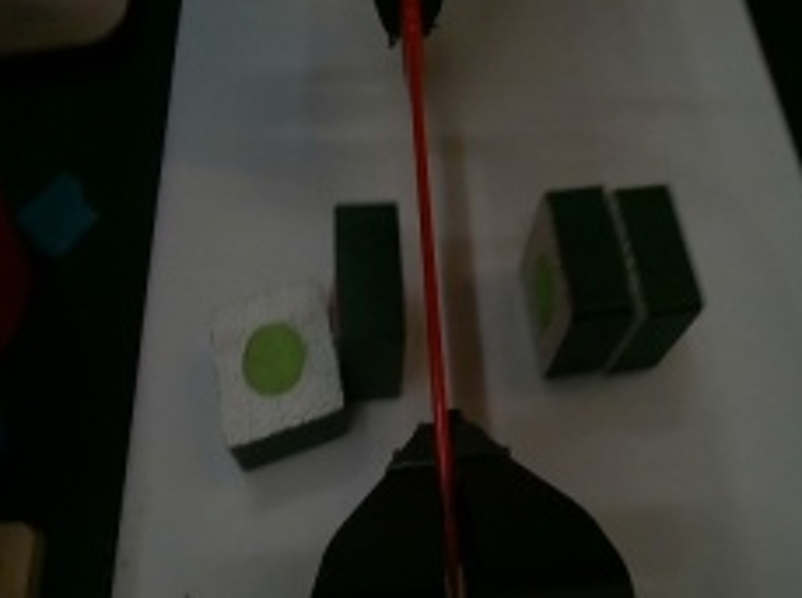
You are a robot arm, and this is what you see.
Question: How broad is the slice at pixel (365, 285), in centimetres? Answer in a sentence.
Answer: Edge to edge, the slice at pixel (365, 285) spans 1.9 cm.

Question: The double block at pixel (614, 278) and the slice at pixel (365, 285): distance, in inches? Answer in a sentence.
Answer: The estimated distance from the slice at pixel (365, 285) to the double block at pixel (614, 278) is 2.9 in.

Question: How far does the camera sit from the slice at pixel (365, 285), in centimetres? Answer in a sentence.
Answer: The z-distance from the camera to the slice at pixel (365, 285) is 15.4 cm.

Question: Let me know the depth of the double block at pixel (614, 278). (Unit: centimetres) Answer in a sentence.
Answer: Looking through the camera, the double block at pixel (614, 278) is about 16.1 cm away.

